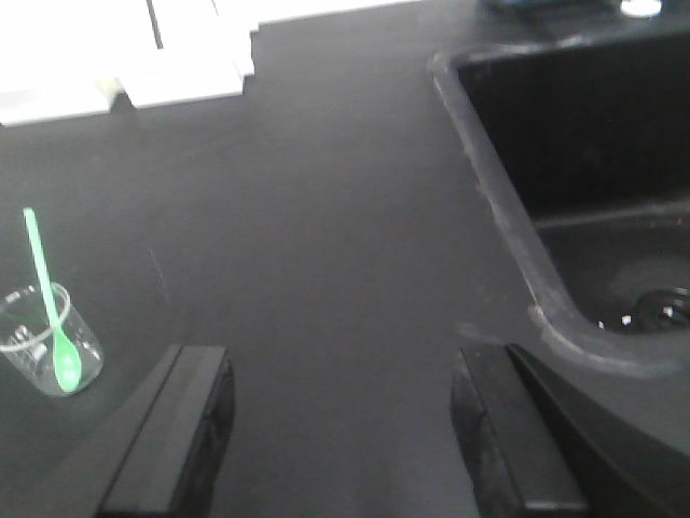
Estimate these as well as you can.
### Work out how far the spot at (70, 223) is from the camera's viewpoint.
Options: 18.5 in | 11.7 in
18.5 in

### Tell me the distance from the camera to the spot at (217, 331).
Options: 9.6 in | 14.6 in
14.6 in

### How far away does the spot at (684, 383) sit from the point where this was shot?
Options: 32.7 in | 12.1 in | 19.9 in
12.1 in

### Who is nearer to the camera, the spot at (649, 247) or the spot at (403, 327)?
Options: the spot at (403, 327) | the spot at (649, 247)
the spot at (403, 327)

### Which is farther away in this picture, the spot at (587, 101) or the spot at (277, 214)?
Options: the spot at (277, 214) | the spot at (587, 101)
the spot at (587, 101)

